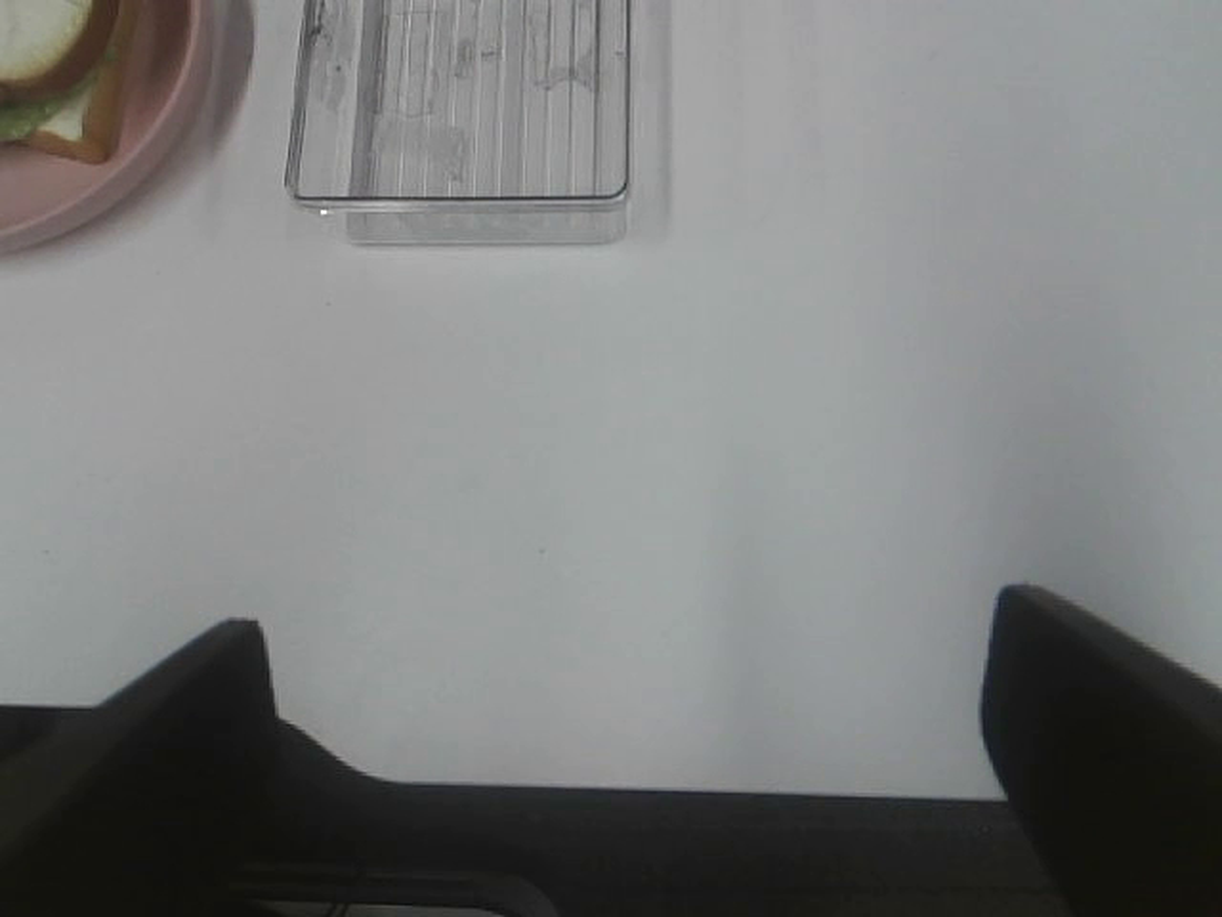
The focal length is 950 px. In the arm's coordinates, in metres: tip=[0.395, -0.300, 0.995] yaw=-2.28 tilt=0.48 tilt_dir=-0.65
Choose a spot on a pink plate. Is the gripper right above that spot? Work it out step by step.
Pink plate: at (52, 195)
Going straight down, the gripper lands at: (616, 577)
Error right in the picture: about -0.238 m
Error up in the picture: about 0.159 m
Picture right, in the arm's axes = (cos(yaw), sin(yaw)) = (cos(-2.28), sin(-2.28)) = (-0.651, -0.759)
Picture up, in the arm's axes = (-sin(yaw), cos(yaw)) = (0.759, -0.651)
Move = error right * picture right + error up * picture up = -0.238 * (-0.651, -0.759) + 0.159 * (0.759, -0.651) = (0.276, 0.077) m
Target = tip + move = (0.395, -0.300) + (0.276, 0.077) = (0.671, -0.223) m
Distance to move = sqrt(0.276^2 + 0.077^2) = 0.287 m
Lined up (within 0.02 m)? 0.287 >= 0.02, so no
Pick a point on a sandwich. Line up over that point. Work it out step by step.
Sandwich: at (65, 48)
Going straight down, the gripper lands at: (616, 577)
Error right in the picture: about -0.227 m
Error up in the picture: about 0.215 m
Picture right, in the arm's axes = (cos(yaw), sin(yaw)) = (cos(-2.28), sin(-2.28)) = (-0.651, -0.759)
Picture up, in the arm's axes = (-sin(yaw), cos(yaw)) = (0.759, -0.651)
Move = error right * picture right + error up * picture up = -0.227 * (-0.651, -0.759) + 0.215 * (0.759, -0.651) = (0.311, 0.032) m
Target = tip + move = (0.395, -0.300) + (0.311, 0.032) = (0.706, -0.268) m
Distance to move = sqrt(0.311^2 + 0.032^2) = 0.313 m
Lined up before the move (within 0.02 m)? 0.313 >= 0.02, so no
